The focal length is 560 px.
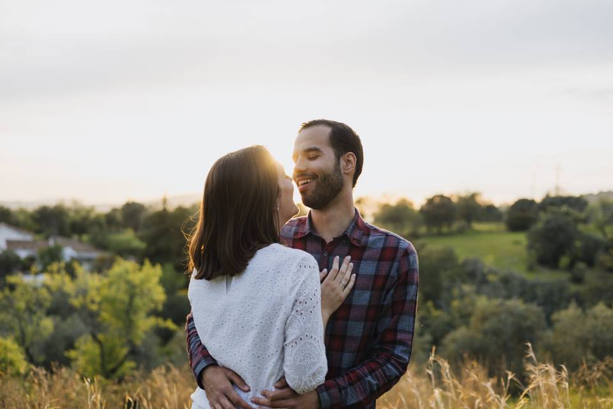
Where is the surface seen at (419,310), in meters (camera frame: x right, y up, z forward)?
(6.82, -6.40, 33.75)

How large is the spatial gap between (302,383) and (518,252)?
169 ft

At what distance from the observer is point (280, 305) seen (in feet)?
6.41

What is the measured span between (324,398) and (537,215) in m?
62.2

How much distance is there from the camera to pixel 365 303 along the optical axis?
2.53m

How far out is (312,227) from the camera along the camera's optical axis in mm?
2824

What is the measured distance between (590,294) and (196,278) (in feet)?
128

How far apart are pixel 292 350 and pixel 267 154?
73 cm

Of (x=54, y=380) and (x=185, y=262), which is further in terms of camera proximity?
(x=54, y=380)

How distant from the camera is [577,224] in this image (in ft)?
171

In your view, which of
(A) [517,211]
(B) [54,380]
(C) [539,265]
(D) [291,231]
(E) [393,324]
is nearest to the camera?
(E) [393,324]

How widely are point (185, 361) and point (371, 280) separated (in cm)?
2310

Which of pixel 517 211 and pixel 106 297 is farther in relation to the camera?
pixel 517 211

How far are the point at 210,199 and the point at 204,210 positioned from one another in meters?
0.07

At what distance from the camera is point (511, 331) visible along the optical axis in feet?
78.0

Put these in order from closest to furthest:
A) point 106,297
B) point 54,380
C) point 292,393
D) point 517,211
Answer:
point 292,393, point 54,380, point 106,297, point 517,211

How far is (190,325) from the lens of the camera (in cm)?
265

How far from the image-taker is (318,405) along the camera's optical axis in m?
2.19

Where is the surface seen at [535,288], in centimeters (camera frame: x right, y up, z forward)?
(1599, -586, 3919)

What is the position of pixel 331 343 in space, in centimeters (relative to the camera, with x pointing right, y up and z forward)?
(11, -63, 253)

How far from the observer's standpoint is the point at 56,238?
7094cm

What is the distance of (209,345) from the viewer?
2137 millimetres

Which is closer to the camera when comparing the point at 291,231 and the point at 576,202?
the point at 291,231
